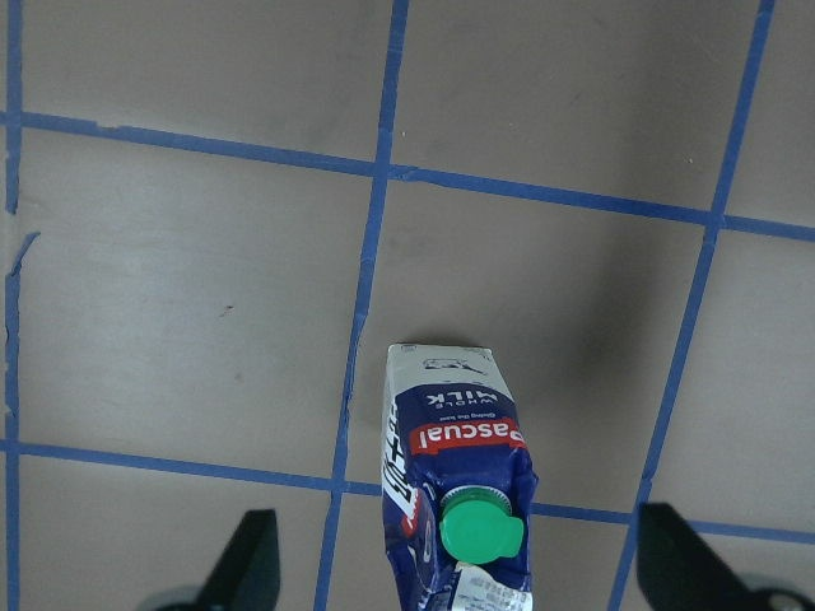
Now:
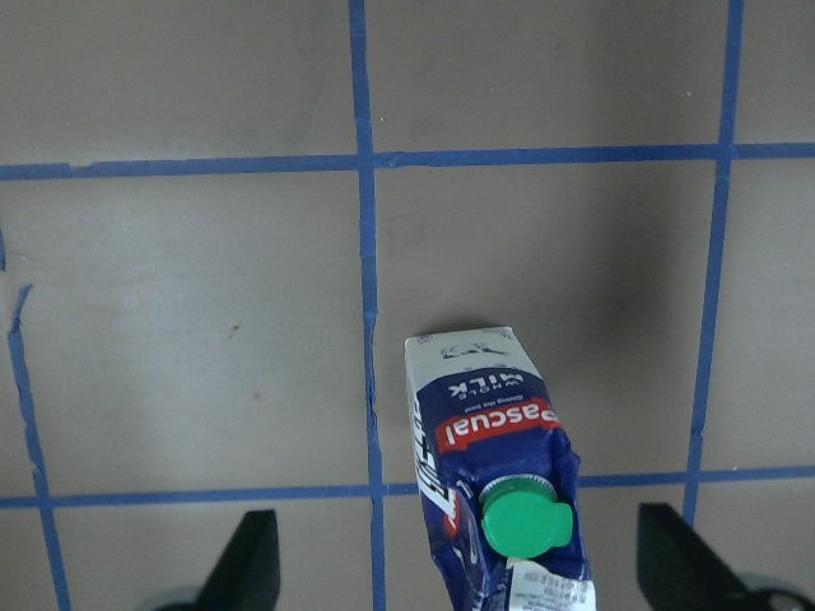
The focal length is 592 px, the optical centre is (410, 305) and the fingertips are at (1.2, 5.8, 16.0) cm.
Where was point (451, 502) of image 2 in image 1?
[412, 503]
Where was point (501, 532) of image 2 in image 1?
[456, 536]
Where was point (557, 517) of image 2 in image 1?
[509, 530]
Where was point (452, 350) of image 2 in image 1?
[434, 362]
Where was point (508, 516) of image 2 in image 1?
[465, 522]
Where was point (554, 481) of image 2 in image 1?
[512, 497]
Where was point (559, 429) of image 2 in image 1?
[524, 449]
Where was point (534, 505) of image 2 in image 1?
[490, 516]
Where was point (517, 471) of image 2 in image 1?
[480, 482]
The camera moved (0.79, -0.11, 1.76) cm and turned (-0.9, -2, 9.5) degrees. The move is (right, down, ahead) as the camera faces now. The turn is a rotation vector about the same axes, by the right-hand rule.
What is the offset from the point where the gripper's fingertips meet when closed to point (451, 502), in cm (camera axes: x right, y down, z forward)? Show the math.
Same point in image 1: (412, 503)
Lens distortion: small
Corrected for the turn = (412, 503) rotated by (0.9, 2, -9.5) degrees = (464, 488)
Shift in y = 488 − 502 = -14 px
Pixels from centre = 488 − 305 = 183 px
Depth = (focal length × move down − pixels from centre × move ahead) / shift = (592 × (-0.11) − 183 × 1.76) / (-14) = (-65.12 − 322.08) / (-14) = -387.2 / (-14) = 27.7 cm
Right of the camera = (x − centre x) × depth / focal length = (451 − 410) × 27.7 / 592 = 1.9 cm
Down from the camera = (y − centre y) × depth / focal length = (502 − 305) × 27.7 / 592 = 9.2 cm
From the fingertips = (right, down, depth) − fingertips = (1.9, 9.2, 27.7) − (1.2, 5.8, 16.0) = (0.7, 3.4, 11.7) cm
Between the fingers? no
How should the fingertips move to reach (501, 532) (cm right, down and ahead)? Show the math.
Same point in image 1: (456, 536)
Lens distortion: small
Corrected for the turn = (456, 536) rotated by (0.9, 2, -9.5) degrees = (513, 514)
Shift in y = 514 − 532 = -18 px
Pixels from centre = 514 − 305 = 209 px
Depth = (focal length × move down − pixels from centre × move ahead) / shift = (592 × (-0.11) − 209 × 1.76) / (-18) = (-65.12 − 367.84) / (-18) = -432.96 / (-18) = 24.1 cm
Right of the camera = (x − centre x) × depth / focal length = (501 − 410) × 24.1 / 592 = 3.7 cm
Down from the camera = (y − centre y) × depth / focal length = (532 − 305) × 24.1 / 592 = 9.2 cm
From the fingertips = (right, down, depth) − fingertips = (3.7, 9.2, 24.1) − (1.2, 5.8, 16.0) = (2.5, 3.4, 8.1) cm
Between the fingers? no
